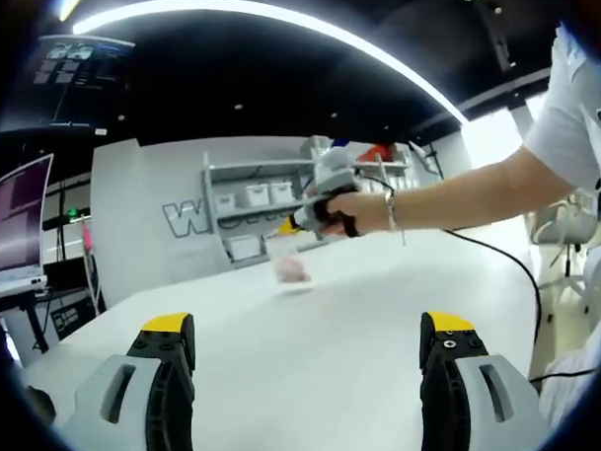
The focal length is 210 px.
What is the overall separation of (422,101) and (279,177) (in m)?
3.17

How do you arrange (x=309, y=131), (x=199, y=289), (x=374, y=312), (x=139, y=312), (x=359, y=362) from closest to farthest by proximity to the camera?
(x=359, y=362)
(x=374, y=312)
(x=139, y=312)
(x=199, y=289)
(x=309, y=131)

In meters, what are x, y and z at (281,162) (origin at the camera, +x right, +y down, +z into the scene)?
(-0.252, -0.841, 2.706)

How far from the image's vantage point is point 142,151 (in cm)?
221.0

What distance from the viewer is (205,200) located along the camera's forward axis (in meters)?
2.70

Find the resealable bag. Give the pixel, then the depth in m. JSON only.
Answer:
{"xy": [291, 266], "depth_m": 0.402}

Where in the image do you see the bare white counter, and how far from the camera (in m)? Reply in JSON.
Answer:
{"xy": [312, 382], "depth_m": 0.133}

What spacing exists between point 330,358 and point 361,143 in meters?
5.02

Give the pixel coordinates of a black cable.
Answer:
(514, 260)

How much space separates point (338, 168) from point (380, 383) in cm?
31.3

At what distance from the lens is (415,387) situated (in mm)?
92

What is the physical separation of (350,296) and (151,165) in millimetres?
3061

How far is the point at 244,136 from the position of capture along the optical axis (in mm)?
3130

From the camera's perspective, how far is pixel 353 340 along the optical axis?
185 millimetres

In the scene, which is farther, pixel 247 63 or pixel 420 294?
pixel 247 63

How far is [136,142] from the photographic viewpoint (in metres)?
2.14

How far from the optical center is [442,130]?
4028mm

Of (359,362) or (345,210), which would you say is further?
(345,210)

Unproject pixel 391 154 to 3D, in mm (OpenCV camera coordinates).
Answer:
(2262, -1778, 4684)

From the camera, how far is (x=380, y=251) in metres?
0.67
